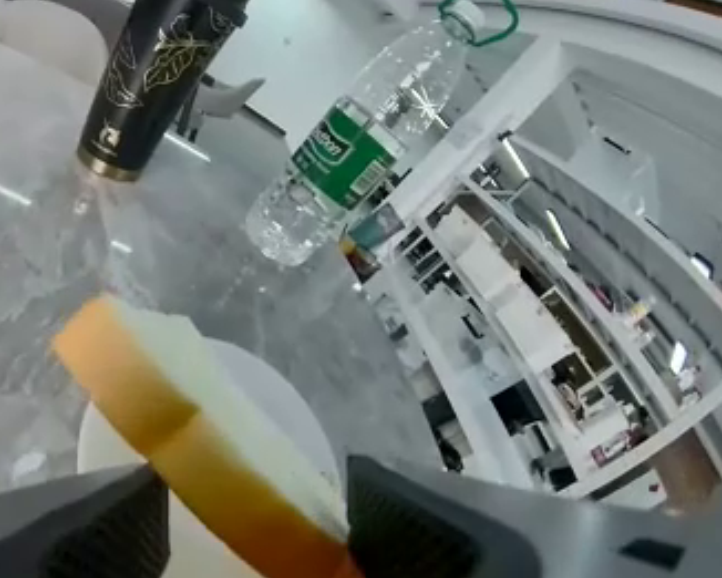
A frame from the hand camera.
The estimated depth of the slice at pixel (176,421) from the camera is 8 cm.
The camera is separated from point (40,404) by 9 cm.
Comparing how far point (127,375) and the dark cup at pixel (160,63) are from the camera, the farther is the dark cup at pixel (160,63).
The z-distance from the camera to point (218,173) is 41 cm.
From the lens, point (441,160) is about 235 cm away.
